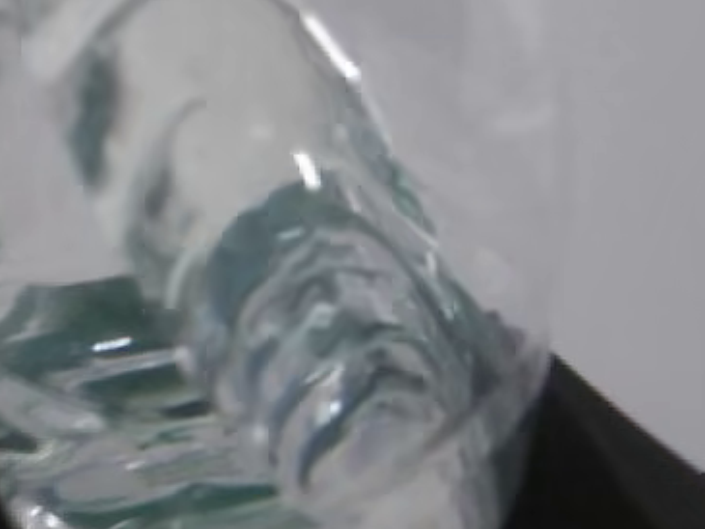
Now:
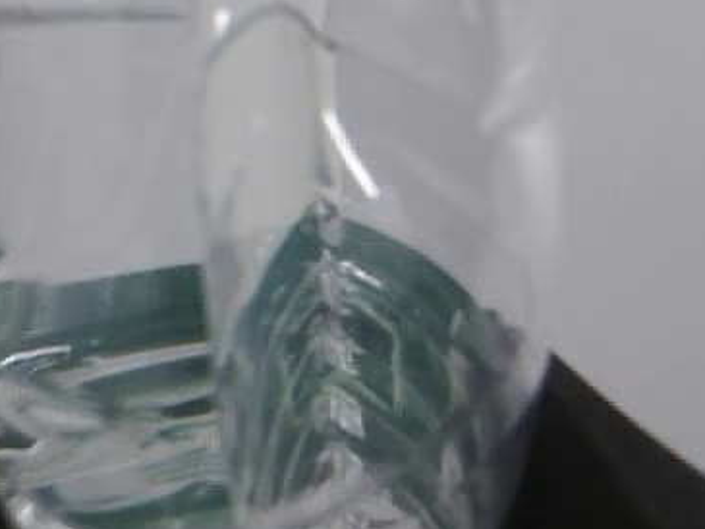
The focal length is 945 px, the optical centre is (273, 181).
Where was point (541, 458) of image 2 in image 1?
on the gripper
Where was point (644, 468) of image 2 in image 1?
on the gripper
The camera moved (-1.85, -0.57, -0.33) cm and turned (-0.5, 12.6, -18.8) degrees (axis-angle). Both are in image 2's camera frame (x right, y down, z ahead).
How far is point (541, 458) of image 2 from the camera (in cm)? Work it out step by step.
Match in image 1: it moves with the camera, so can't triangulate
Depth: about 9.0 cm
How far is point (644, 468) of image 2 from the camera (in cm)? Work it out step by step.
Match in image 1: it moves with the camera, so can't triangulate
Depth: about 8.5 cm
